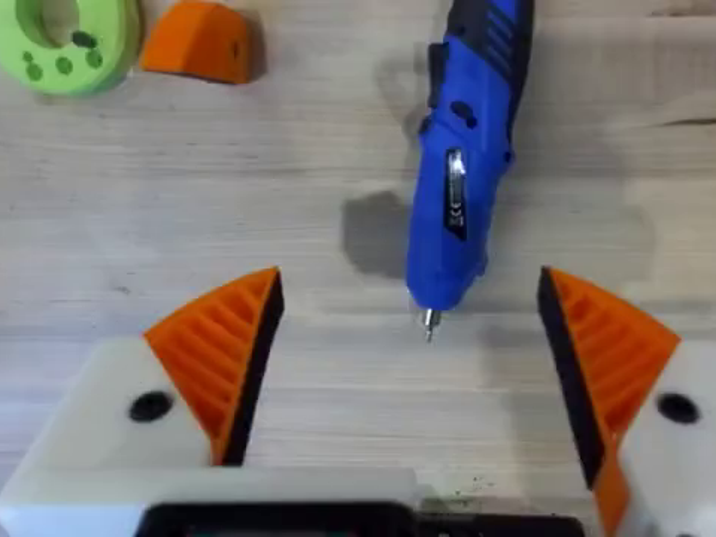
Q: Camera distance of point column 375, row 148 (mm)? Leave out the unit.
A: 337
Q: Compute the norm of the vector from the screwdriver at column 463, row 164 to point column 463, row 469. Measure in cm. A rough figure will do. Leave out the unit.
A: 22
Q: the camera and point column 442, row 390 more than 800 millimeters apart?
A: no
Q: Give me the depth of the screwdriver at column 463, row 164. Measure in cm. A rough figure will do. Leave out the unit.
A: 29
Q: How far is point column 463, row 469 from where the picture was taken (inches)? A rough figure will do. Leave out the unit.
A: 15
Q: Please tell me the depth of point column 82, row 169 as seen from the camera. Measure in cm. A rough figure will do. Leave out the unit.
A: 37
